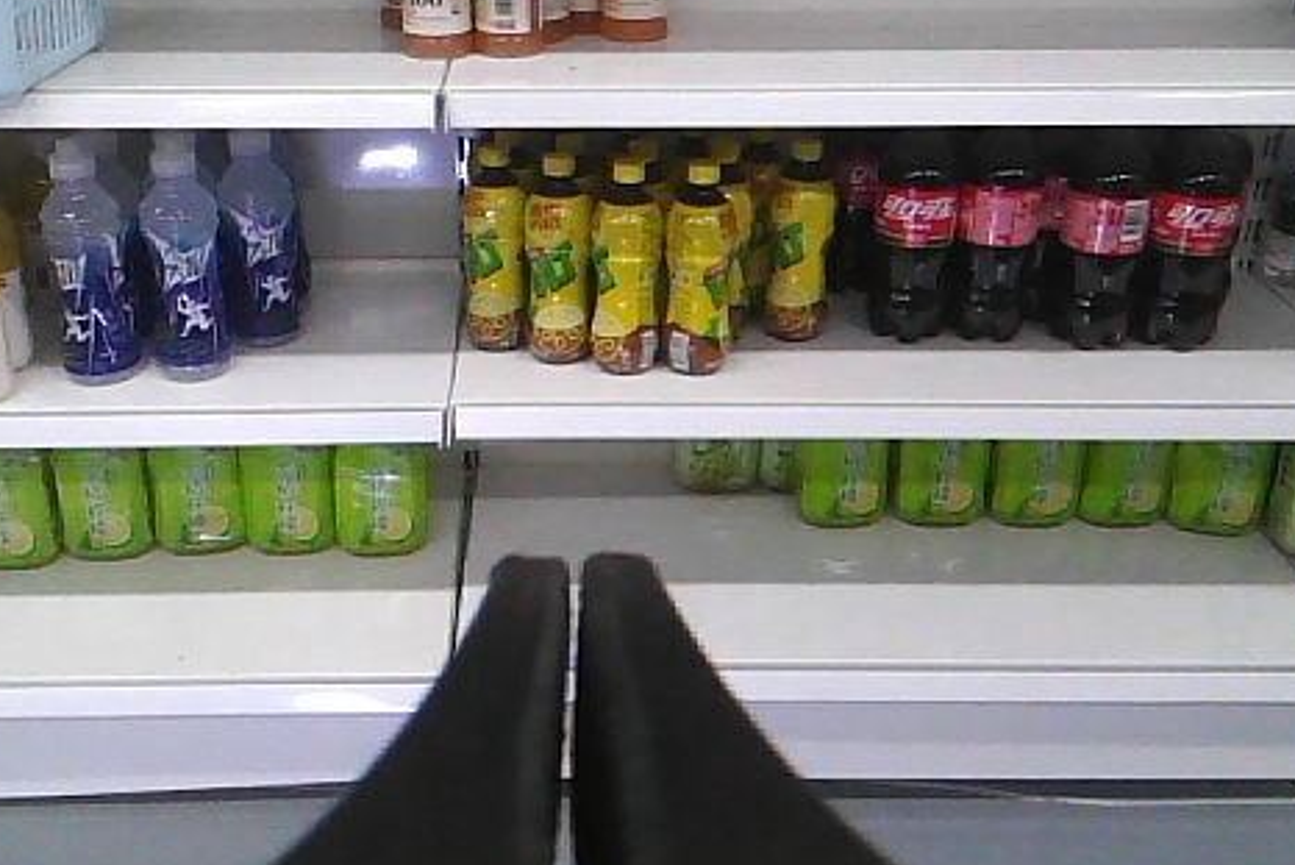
The 3D distance between the coke and the yellow bottles comes to 0.45 m.
Physically, the yellow bottles is about 0.21 m in length.
The width across the yellow bottles works out to 0.06 m.
